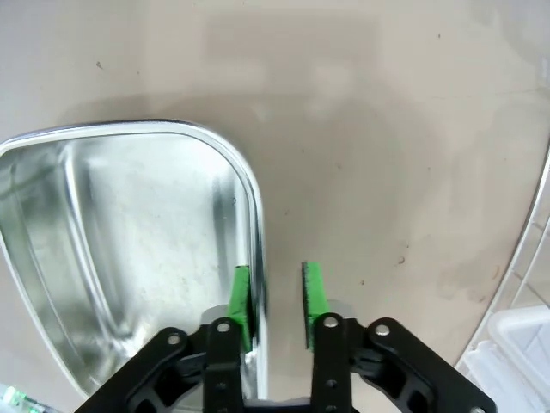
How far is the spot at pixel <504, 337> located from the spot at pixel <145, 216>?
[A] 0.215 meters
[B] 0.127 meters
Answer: A
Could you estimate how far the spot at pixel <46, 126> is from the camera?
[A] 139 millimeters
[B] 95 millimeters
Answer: A
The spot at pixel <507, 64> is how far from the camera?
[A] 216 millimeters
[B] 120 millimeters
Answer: B
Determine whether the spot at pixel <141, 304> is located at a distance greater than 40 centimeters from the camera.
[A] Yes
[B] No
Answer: B
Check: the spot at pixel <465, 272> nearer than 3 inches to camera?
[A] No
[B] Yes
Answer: A
